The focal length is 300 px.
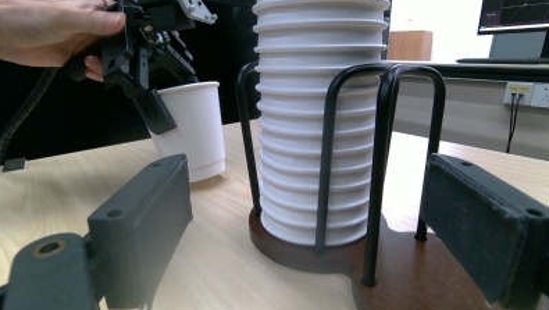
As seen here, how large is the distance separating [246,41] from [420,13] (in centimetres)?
349.2

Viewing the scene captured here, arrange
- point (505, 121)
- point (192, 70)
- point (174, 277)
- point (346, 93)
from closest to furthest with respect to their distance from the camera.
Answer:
point (346, 93), point (174, 277), point (192, 70), point (505, 121)

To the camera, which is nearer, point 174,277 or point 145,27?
point 174,277

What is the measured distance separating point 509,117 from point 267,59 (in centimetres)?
140.9

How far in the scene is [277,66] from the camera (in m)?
0.177

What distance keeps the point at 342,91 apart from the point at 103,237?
14.1 cm

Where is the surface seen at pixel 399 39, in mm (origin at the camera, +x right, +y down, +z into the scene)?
(1744, -1611, 4140)

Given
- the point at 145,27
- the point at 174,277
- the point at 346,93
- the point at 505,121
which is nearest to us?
the point at 346,93

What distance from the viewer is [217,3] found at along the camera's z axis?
1.321 metres

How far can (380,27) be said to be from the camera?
6.75 inches

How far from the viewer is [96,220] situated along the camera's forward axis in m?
0.065

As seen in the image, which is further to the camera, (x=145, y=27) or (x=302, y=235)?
(x=145, y=27)

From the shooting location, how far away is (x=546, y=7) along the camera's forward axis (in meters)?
1.296

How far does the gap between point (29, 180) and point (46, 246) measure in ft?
1.230

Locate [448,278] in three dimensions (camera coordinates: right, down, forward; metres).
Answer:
(0.101, 0.072, 0.173)

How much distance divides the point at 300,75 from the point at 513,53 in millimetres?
1891

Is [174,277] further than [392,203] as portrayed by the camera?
No

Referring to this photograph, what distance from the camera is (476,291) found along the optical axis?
0.164 m

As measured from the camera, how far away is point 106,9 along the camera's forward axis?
0.920 ft

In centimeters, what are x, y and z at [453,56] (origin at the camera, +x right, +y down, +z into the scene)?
(227.0, -125.1, 374.0)

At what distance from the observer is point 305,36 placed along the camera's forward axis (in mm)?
165

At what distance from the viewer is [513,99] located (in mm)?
1168

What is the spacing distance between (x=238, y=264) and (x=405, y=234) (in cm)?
12.1
